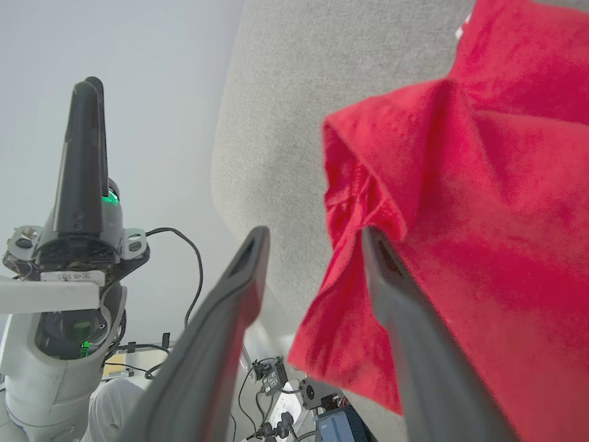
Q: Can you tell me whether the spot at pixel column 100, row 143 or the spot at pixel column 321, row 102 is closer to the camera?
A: spot at pixel column 100, row 143
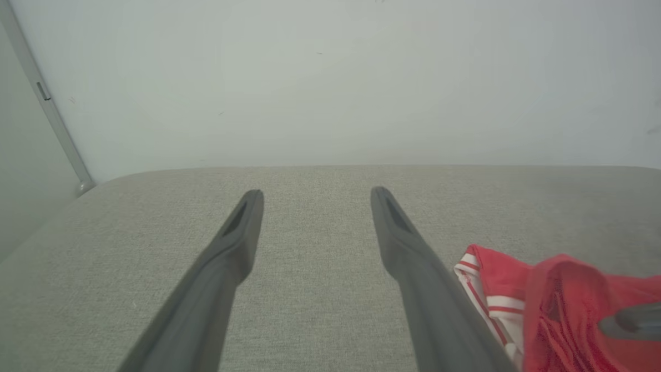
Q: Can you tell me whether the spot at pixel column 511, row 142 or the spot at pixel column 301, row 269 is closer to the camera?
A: spot at pixel column 301, row 269
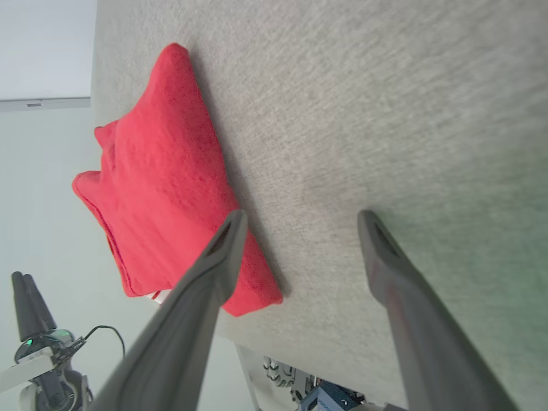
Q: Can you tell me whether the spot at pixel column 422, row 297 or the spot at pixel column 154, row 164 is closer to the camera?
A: spot at pixel column 422, row 297
